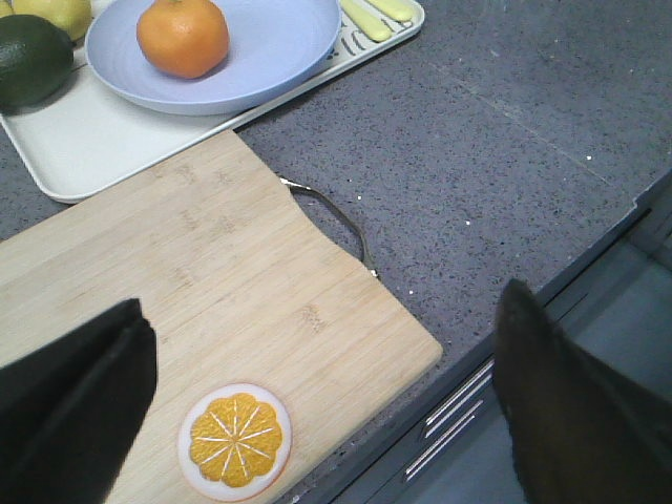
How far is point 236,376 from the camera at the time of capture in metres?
0.287

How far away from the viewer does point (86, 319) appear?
30.7cm

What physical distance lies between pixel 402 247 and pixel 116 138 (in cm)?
24.8

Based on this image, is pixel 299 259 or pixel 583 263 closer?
pixel 299 259

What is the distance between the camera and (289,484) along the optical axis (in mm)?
256

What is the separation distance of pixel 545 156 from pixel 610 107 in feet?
0.283

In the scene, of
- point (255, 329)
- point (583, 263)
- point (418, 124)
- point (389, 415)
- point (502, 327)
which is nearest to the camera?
point (502, 327)

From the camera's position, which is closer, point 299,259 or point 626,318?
point 299,259

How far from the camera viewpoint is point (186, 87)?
17.85 inches

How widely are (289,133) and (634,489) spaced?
1.259 feet

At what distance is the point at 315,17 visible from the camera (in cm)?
48.7

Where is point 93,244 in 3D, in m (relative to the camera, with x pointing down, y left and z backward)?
(0.010, 0.160, -0.342)

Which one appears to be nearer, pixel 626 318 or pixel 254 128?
pixel 254 128

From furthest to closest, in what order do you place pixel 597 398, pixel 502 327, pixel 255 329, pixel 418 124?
1. pixel 418 124
2. pixel 255 329
3. pixel 502 327
4. pixel 597 398

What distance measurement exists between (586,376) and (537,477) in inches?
0.88

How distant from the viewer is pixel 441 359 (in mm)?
307

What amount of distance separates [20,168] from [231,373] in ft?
0.841

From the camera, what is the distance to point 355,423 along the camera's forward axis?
27.4cm

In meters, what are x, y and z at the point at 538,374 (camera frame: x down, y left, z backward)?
(0.025, -0.035, -0.089)

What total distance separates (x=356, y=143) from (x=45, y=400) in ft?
1.188

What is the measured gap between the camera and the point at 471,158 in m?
0.404

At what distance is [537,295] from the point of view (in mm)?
329

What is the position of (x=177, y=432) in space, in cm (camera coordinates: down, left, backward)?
(10.6, 8.3, -27.0)
